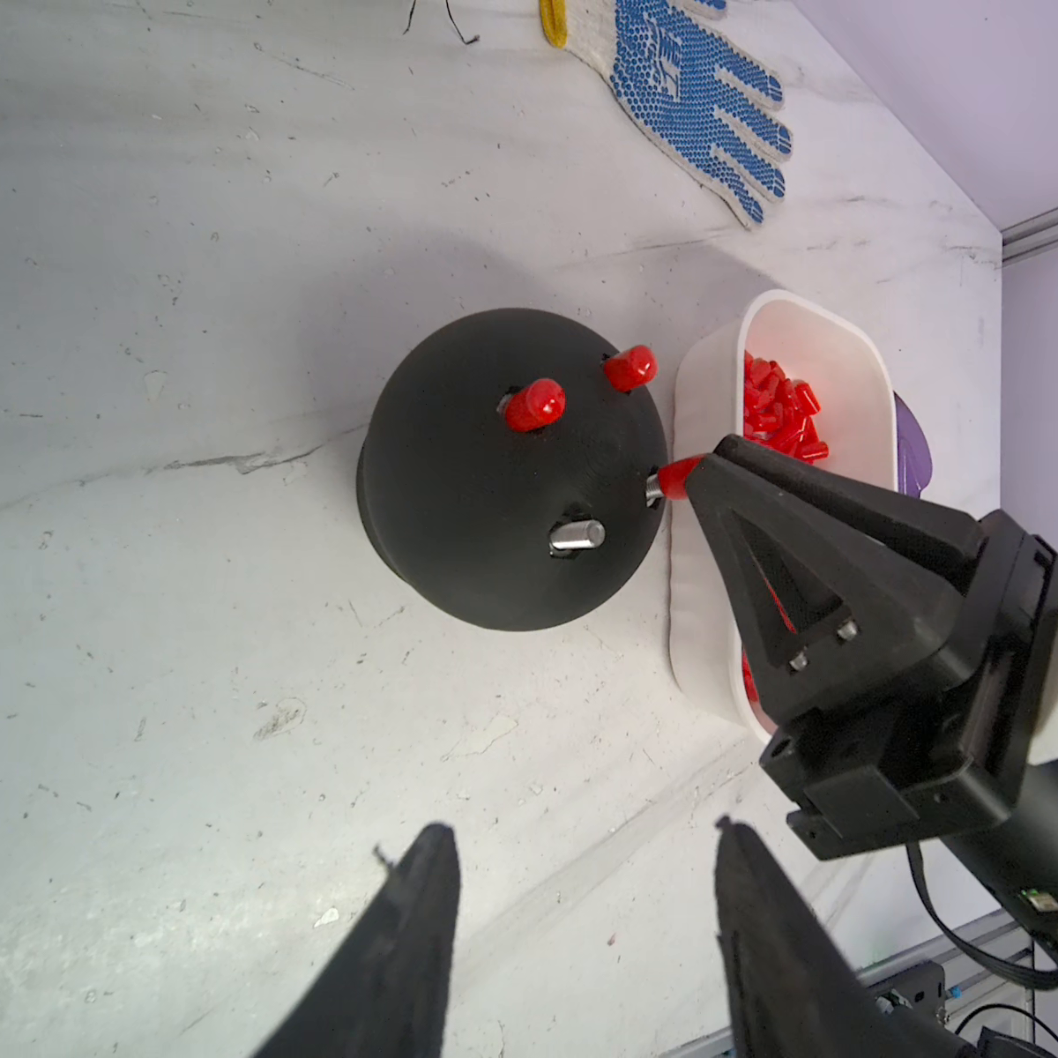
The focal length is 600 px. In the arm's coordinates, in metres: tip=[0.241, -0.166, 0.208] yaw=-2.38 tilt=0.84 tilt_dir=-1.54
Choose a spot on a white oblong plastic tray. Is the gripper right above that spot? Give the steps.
White oblong plastic tray: at (790, 332)
Where the gripper would land: (322, 700)
Gap right in the picture ~ 0.265 m
Gap up in the picture ~ 0.200 m
Picture right, in the arm's axes = (cos(yaw), sin(yaw)) = (cos(-2.38), sin(-2.38)) = (-0.724, -0.690)
Picture up, in the arm's axes = (-sin(yaw), cos(yaw)) = (0.690, -0.724)
Move = gap right * picture right + gap up * picture up = 0.265 * (-0.724, -0.690) + 0.200 * (0.690, -0.724) = (-0.054, -0.328) m
New position = tip + move = (0.241, -0.166) + (-0.054, -0.328) = (0.187, -0.494) m
Length of the move = sqrt((-0.054)**2 + (-0.328)**2) = 0.332 m
Lined up (within 0.02 m)? 0.332 >= 0.02, so no
